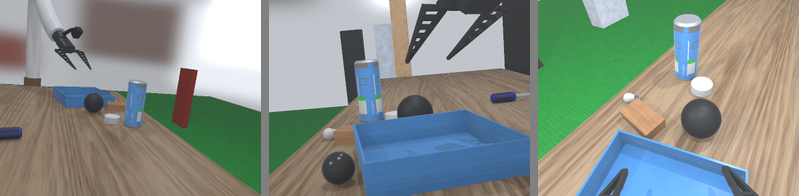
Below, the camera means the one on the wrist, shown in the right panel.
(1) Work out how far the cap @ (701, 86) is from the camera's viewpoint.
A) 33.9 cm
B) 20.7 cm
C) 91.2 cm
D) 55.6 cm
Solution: A
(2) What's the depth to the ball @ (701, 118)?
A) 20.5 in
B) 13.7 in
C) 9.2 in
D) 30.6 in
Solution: C
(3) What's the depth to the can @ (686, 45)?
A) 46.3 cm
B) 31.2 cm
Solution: B
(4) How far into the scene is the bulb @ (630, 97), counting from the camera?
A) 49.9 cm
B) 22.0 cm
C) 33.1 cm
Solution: C
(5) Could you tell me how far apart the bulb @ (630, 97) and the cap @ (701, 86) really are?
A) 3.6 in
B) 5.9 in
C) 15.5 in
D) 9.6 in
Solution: B
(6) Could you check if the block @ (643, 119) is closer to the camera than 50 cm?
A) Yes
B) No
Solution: A
